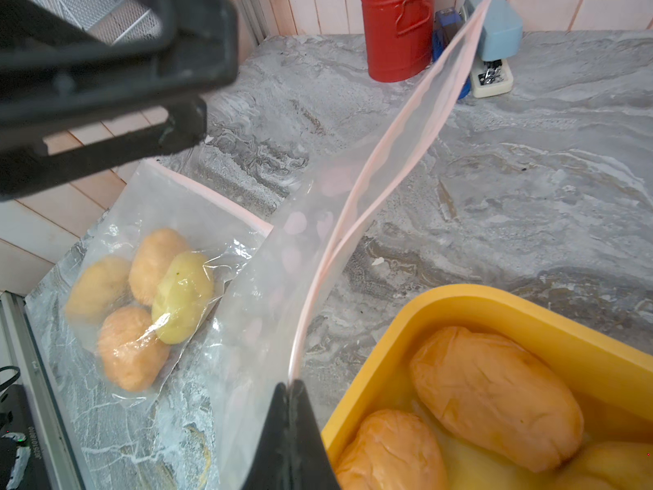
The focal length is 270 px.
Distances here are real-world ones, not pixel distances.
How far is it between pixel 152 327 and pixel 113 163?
220 millimetres

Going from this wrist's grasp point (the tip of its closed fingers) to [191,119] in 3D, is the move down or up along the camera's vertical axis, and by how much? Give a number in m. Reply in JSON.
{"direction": "up", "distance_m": 0.096}

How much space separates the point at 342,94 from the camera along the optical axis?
443mm

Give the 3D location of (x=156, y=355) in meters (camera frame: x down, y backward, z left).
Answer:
(0.105, -0.261, 0.175)

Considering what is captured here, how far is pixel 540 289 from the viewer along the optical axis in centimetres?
25.0

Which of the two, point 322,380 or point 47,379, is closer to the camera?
point 322,380

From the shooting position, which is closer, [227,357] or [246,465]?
[246,465]

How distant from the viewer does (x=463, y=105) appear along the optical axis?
1.204 ft

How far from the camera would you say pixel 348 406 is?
0.17 m

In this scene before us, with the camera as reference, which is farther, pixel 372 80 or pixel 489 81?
pixel 372 80

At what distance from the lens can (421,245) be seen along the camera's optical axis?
0.29 m

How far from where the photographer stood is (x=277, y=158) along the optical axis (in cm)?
41.1

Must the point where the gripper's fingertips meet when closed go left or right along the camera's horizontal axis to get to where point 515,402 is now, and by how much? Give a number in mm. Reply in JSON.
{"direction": "right", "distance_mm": 117}

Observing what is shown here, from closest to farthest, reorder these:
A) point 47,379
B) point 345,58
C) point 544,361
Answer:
point 544,361, point 47,379, point 345,58

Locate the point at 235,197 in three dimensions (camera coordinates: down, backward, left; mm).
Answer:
(-66, -393, 138)

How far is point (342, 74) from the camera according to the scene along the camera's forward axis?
1.540ft

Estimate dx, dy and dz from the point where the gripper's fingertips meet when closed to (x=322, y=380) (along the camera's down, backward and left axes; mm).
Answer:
(64, -156, -7)

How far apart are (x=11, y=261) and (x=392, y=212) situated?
0.65 meters

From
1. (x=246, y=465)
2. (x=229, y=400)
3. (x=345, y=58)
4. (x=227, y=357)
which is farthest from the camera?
(x=345, y=58)

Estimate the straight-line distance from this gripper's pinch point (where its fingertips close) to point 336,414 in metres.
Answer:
0.09

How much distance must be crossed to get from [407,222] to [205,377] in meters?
0.26

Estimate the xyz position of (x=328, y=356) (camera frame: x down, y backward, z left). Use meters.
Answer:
(0.097, -0.259, 0.000)

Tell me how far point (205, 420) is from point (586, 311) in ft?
1.09

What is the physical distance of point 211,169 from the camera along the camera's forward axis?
440mm

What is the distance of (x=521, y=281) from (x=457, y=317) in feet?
0.30

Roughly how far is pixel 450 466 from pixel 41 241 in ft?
2.25

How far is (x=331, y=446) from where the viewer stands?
6.51 inches
